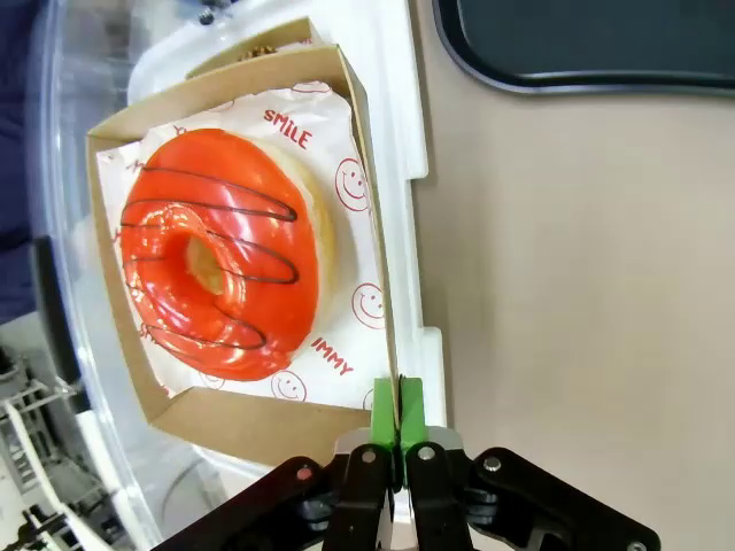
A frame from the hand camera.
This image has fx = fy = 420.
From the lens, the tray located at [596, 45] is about 0.20m away.
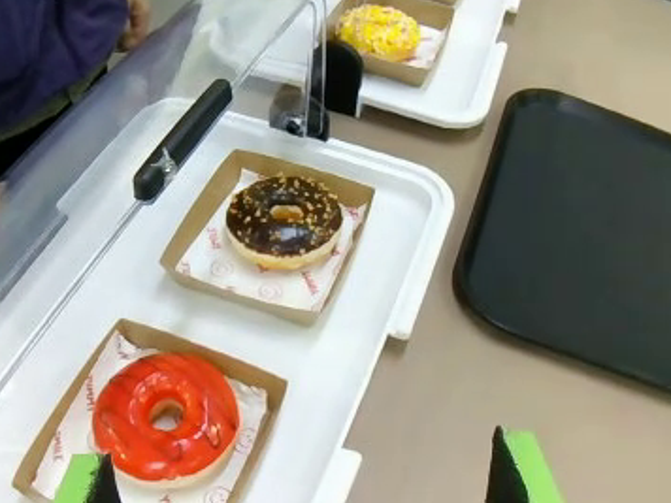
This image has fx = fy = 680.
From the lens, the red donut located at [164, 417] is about 0.44m away.
